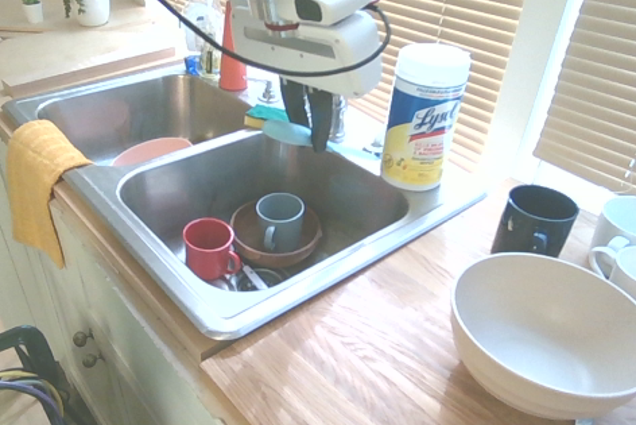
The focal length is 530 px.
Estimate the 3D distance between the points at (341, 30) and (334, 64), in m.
0.04
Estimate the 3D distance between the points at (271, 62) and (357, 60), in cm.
13.1
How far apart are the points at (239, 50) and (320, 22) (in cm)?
17.0
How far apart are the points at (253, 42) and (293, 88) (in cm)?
6.9
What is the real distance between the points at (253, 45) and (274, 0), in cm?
10.5
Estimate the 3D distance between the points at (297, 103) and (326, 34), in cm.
12.7
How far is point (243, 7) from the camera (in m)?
0.59
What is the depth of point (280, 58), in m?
0.59
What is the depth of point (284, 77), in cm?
61.3
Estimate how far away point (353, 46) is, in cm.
49.5
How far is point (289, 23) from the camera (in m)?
0.54
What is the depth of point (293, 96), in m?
0.62
